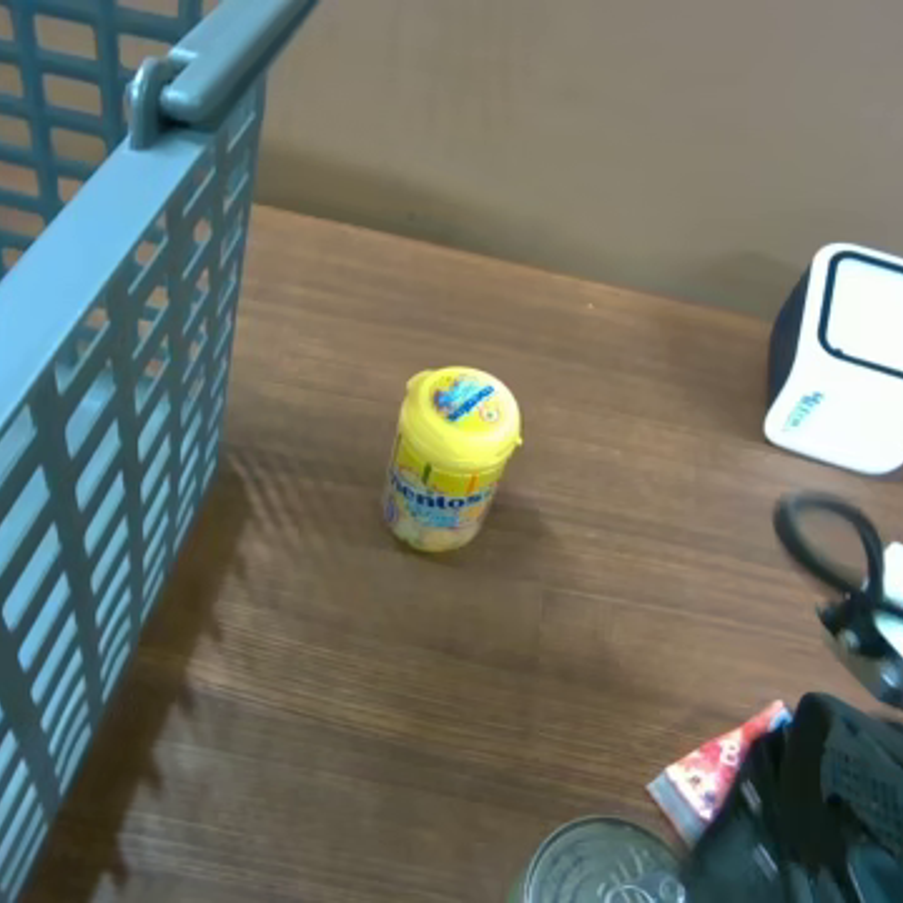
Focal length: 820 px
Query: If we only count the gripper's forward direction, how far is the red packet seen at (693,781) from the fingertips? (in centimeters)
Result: The red packet seen at (693,781) lies ahead of the gripper tips, along the gripper axis, by 19.3 cm.
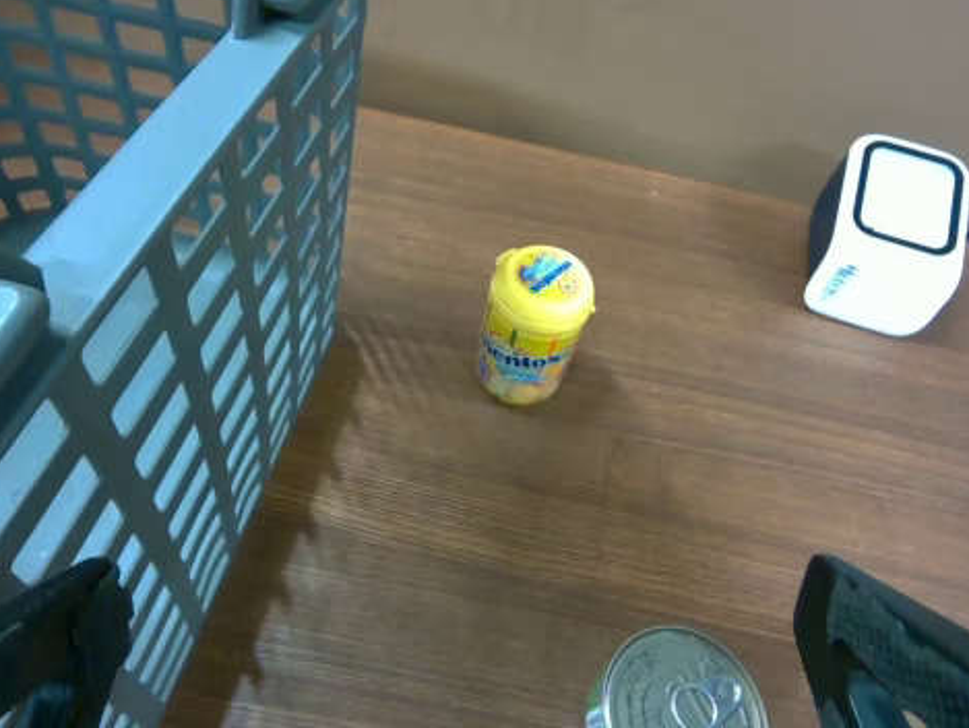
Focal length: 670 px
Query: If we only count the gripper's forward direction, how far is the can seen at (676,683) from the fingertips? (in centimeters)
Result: The can seen at (676,683) lies ahead of the gripper tips, along the gripper axis, by 13.7 cm.
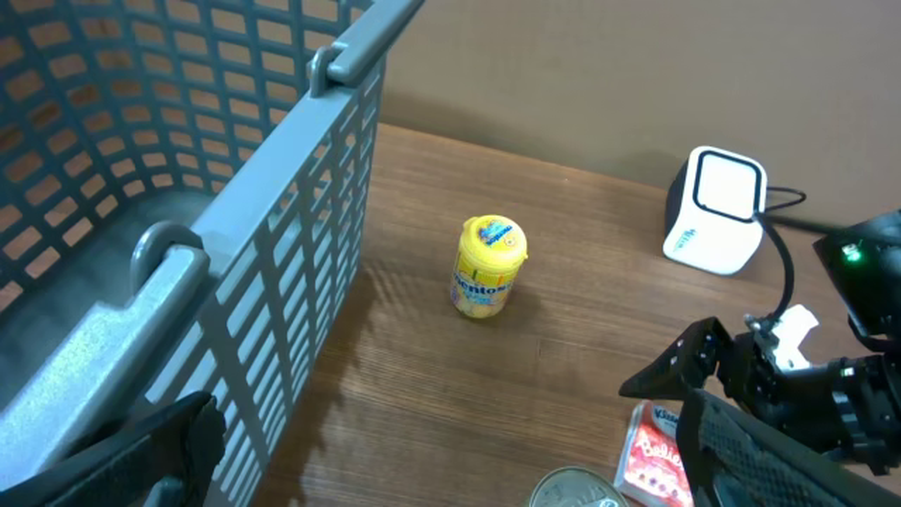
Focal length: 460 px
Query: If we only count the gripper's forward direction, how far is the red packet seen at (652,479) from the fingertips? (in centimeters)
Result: The red packet seen at (652,479) lies ahead of the gripper tips, along the gripper axis, by 15.5 cm.
